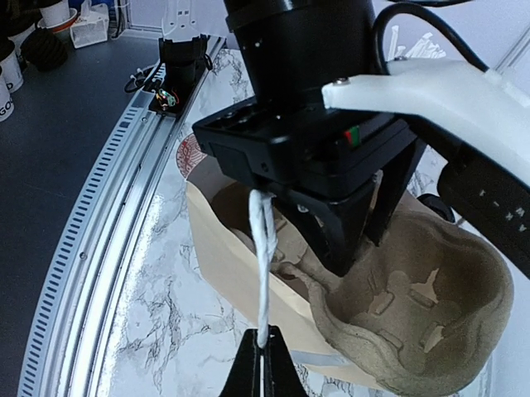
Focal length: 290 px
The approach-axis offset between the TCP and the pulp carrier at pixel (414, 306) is 4.6 centimeters.
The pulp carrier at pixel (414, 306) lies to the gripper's right.
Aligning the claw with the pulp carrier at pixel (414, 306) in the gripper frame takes 9.8 centimeters to the right and 4.2 centimeters down.
